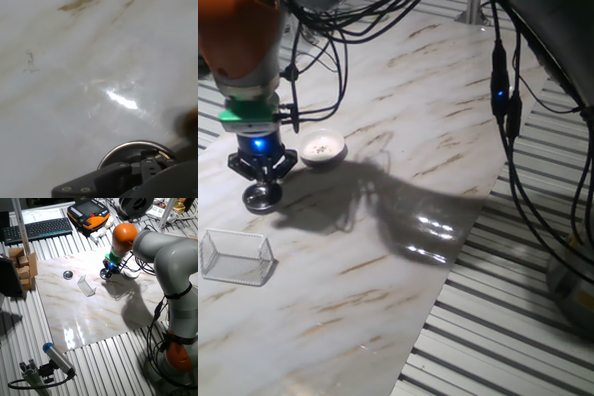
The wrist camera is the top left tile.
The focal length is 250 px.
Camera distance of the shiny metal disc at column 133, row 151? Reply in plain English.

Close to 21.1 cm.

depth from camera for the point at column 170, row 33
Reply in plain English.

Depth: 21.8 cm.

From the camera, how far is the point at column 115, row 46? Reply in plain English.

Roughly 22.7 cm from the viewpoint.

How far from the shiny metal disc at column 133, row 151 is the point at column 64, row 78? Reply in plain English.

I'd say 9.2 cm.

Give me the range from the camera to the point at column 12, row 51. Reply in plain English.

Its depth is about 24.7 cm.

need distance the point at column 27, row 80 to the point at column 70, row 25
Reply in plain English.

About 6.7 cm, straight-line.

